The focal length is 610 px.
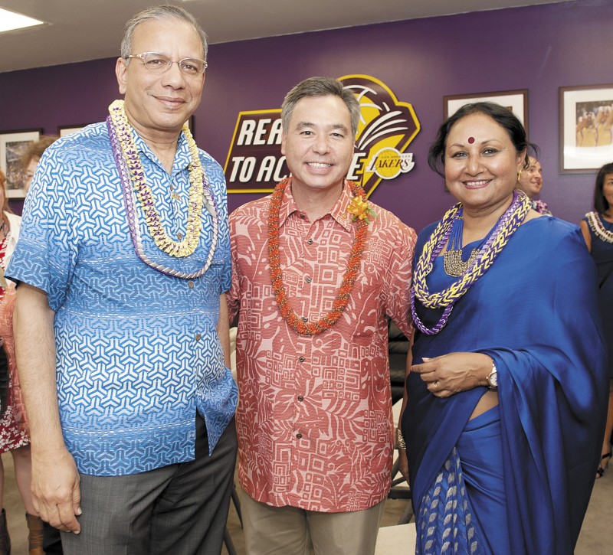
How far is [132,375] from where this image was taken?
1.34 meters

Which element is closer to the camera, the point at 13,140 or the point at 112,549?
the point at 112,549

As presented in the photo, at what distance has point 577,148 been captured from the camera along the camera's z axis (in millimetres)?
4570

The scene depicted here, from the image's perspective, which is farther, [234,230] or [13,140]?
[13,140]

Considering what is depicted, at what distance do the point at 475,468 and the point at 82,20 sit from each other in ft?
15.7

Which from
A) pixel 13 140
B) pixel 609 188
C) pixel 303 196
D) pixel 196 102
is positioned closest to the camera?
pixel 196 102

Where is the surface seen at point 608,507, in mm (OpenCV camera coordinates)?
(1698, 1291, 3398)

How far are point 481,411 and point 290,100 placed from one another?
42.3 inches

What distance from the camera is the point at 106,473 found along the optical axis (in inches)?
53.1

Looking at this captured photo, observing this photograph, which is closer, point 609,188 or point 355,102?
point 355,102

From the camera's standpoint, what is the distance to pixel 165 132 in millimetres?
1497

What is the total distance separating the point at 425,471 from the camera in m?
1.68

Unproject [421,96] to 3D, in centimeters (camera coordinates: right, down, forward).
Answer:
(95, -149, 498)

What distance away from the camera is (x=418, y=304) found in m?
1.79

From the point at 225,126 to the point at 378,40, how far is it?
1627mm

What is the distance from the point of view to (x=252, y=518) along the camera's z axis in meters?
1.90

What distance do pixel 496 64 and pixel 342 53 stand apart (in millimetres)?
1288

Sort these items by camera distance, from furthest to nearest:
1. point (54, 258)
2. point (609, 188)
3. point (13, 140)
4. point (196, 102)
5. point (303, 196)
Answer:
point (13, 140)
point (609, 188)
point (303, 196)
point (196, 102)
point (54, 258)

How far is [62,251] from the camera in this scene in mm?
1301

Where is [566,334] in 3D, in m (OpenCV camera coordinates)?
(0.67, 0.15, 1.55)

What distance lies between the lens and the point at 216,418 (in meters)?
1.54

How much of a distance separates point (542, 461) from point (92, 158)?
1340 millimetres

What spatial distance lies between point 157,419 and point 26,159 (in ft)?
7.34
